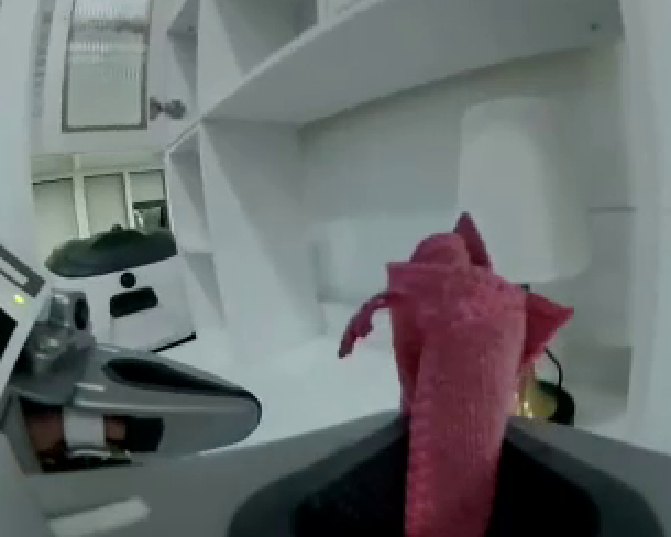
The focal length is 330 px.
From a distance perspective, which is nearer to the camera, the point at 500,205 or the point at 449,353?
the point at 449,353

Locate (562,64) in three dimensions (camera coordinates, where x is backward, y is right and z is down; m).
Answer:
(-0.325, 0.281, -0.278)

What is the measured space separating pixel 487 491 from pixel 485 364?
0.120 ft

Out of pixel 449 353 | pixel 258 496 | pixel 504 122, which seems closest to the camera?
pixel 258 496

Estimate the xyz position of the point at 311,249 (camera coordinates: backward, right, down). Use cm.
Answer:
(-81.5, -5.8, -4.4)

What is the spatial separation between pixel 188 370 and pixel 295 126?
64.8 centimetres

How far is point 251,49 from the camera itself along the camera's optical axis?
0.658 metres

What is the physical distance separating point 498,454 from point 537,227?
0.225 meters

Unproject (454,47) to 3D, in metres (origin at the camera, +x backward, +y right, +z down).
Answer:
(-0.345, 0.129, -0.276)

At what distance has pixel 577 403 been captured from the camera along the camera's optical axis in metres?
0.343

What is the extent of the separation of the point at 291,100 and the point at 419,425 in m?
0.593

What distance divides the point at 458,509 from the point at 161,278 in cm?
129.2

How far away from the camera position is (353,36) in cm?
33.1

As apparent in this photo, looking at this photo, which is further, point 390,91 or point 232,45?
point 232,45

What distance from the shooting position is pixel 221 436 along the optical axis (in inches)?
7.24

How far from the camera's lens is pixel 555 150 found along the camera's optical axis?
0.771 feet

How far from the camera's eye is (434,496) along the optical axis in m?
0.077

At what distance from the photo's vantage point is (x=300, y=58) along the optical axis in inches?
15.34

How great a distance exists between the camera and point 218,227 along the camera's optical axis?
26.60 inches

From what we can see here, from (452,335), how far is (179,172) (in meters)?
0.919

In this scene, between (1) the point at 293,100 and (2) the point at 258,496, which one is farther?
(1) the point at 293,100

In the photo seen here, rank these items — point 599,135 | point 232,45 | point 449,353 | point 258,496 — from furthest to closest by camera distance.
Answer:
1. point 232,45
2. point 599,135
3. point 449,353
4. point 258,496

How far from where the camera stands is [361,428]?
3.71 inches
